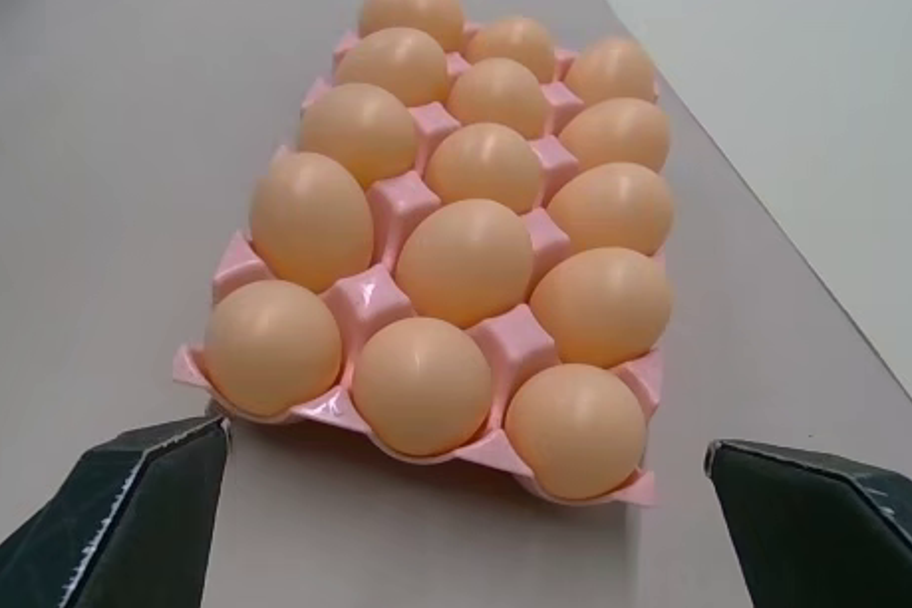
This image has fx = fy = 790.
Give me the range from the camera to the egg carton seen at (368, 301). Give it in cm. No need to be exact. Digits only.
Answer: 23
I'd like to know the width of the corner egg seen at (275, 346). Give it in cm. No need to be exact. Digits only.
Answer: 4
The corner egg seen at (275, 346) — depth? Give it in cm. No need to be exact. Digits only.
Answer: 21
